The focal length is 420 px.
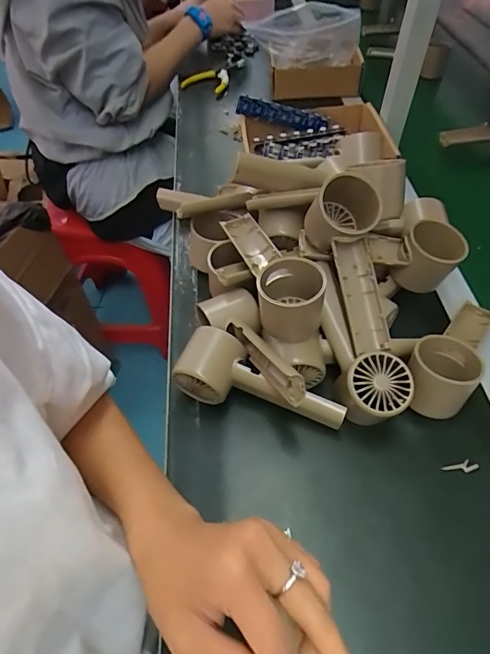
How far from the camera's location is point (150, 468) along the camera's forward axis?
1.048 ft

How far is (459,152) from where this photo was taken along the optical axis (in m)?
0.68

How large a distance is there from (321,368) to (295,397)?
0.06 m

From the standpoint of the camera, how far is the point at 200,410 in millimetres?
399

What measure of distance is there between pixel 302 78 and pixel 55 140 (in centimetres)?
50.7

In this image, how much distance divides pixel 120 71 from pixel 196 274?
1.551 ft

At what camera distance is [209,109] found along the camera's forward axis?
30.52 inches

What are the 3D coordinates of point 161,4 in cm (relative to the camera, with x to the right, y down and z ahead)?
(-26.9, -104.3, 134.4)

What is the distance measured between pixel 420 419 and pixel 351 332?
10.1 centimetres

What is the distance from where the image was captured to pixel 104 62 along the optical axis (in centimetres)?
70.3

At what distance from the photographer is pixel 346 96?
2.550 feet

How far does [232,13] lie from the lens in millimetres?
856

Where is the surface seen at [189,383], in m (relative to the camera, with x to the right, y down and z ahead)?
(-0.051, 0.052, 0.380)

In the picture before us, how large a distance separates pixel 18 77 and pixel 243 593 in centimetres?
87.2

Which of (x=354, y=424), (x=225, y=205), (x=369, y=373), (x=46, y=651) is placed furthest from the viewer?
(x=225, y=205)

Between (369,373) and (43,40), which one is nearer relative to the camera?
(369,373)

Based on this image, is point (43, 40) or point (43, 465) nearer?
point (43, 465)

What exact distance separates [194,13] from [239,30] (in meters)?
0.11

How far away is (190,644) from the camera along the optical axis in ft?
0.68

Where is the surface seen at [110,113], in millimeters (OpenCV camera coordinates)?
(-255, -402, 784)

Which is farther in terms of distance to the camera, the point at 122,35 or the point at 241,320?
the point at 122,35

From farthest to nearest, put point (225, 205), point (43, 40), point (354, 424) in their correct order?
point (43, 40)
point (225, 205)
point (354, 424)

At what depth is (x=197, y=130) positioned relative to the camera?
0.75 m
